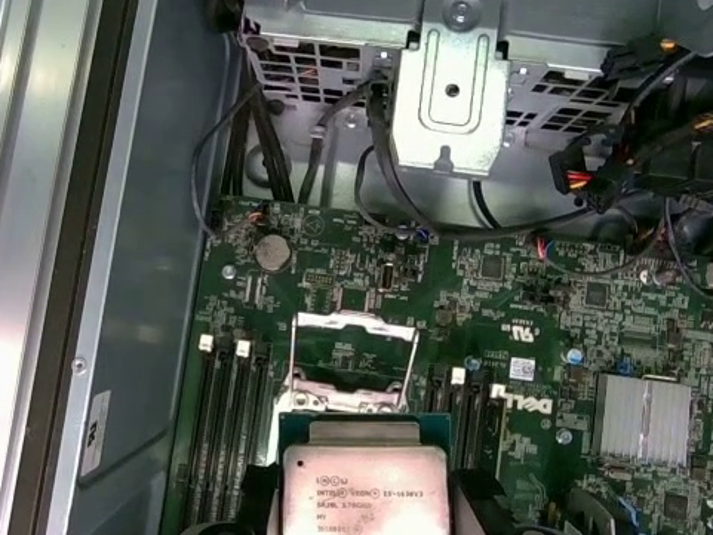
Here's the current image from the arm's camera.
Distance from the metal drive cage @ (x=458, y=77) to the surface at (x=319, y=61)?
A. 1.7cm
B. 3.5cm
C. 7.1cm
C
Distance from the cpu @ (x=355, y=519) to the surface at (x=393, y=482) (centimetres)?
1.3cm
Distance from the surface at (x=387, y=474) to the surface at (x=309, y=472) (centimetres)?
1.9cm
